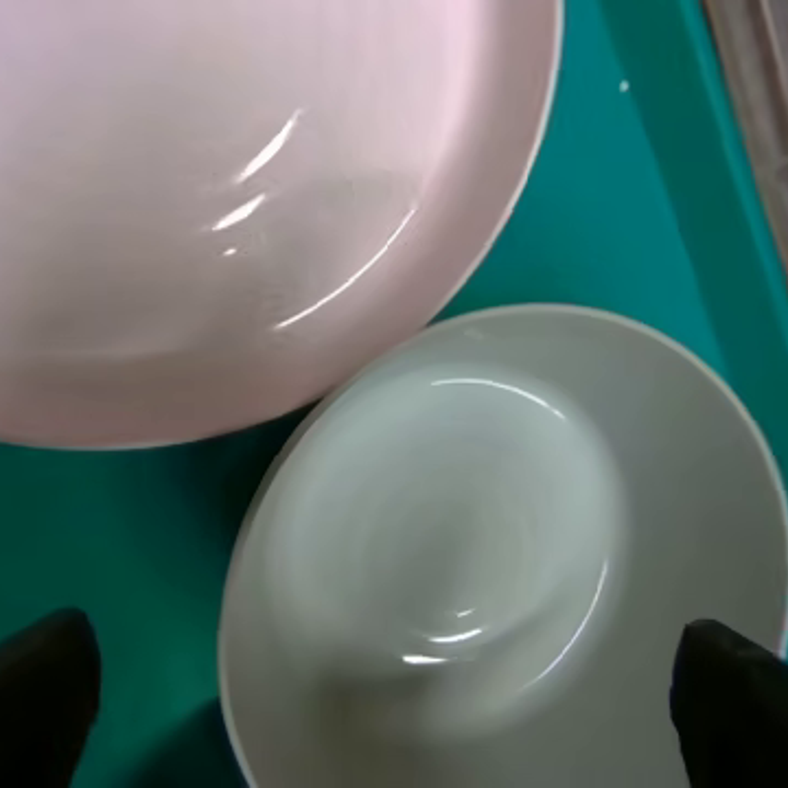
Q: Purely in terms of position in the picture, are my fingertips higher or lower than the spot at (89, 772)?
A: Higher
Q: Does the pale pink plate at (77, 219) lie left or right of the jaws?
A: Left
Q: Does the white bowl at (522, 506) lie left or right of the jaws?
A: Right
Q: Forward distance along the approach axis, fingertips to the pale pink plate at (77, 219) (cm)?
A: 8.1 cm
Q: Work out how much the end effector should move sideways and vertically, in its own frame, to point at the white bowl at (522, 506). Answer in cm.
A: 3.4 cm right; 3.2 cm down
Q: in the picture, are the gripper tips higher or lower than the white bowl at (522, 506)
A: Lower
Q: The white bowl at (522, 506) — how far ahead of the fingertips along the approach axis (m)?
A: 0.078 m
